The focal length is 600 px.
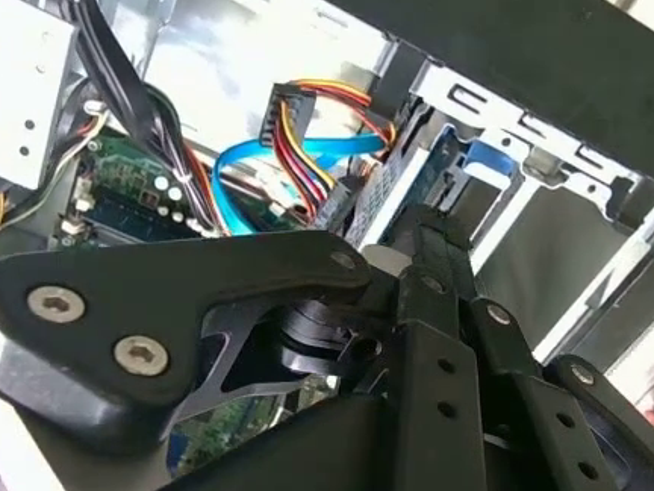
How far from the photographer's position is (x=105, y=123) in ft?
1.209

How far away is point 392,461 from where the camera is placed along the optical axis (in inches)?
2.73

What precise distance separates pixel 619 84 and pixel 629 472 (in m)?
0.118

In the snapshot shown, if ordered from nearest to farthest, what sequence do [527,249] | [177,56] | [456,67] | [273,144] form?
[456,67], [273,144], [527,249], [177,56]

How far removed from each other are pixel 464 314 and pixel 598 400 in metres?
0.034

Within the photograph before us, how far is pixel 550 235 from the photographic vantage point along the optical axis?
11.94 inches

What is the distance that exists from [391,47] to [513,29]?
3.5cm

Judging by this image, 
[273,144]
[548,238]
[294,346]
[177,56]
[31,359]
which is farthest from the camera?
[177,56]

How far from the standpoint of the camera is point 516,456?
8.8 cm

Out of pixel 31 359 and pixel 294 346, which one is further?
pixel 294 346

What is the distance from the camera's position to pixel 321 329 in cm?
10.9

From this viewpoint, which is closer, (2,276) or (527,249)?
(2,276)

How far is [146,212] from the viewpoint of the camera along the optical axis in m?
0.378

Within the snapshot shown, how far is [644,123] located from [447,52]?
2.52 inches

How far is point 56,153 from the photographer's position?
36.5 centimetres

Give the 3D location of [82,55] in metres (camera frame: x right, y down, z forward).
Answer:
(-0.090, -0.070, 0.235)

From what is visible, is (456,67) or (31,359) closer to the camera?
(31,359)

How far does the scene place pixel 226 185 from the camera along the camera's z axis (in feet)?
1.081

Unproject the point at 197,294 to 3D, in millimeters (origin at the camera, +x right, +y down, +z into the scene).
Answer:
(-18, 7, 88)

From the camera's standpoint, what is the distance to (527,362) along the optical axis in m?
0.112

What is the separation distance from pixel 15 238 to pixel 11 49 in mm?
239

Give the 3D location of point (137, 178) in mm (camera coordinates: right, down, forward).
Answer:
(-113, -40, 374)
